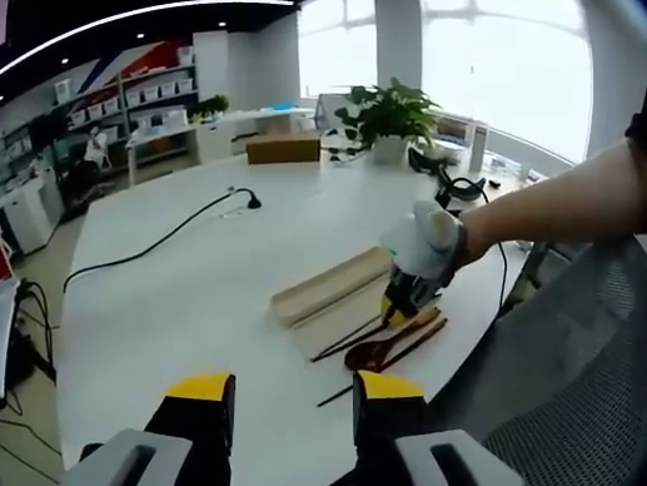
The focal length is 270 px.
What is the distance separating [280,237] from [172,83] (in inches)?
214.50

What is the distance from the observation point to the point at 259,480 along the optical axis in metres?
0.18

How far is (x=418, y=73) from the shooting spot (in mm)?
2307

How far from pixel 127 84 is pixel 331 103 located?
15.258ft

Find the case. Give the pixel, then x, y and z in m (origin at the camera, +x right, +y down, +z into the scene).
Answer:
(333, 287), at (0.016, 0.072, 0.424)

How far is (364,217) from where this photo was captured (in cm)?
65.6

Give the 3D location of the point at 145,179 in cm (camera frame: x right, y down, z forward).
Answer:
(-265.7, -99.3, 326.9)

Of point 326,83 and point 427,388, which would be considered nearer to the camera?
point 427,388

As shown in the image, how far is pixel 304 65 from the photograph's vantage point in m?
3.77

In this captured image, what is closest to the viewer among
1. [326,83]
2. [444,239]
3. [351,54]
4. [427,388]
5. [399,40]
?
[444,239]

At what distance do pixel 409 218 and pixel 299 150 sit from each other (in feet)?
2.88

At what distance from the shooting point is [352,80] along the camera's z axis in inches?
126.98

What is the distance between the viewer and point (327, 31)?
3128mm

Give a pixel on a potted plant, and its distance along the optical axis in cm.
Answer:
(389, 117), 94.4 cm

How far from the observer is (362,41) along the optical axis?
110.13 inches

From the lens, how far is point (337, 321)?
0.38 metres

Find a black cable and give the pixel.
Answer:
[157, 243]

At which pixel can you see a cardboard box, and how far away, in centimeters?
[283,150], 102.9 centimeters

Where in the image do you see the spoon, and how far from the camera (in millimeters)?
[364,356], 313 millimeters

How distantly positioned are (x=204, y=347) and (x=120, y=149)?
5.58 meters

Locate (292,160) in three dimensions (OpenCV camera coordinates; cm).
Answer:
(-12.6, -33.9, 105.3)

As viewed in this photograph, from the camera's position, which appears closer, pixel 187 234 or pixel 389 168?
pixel 187 234
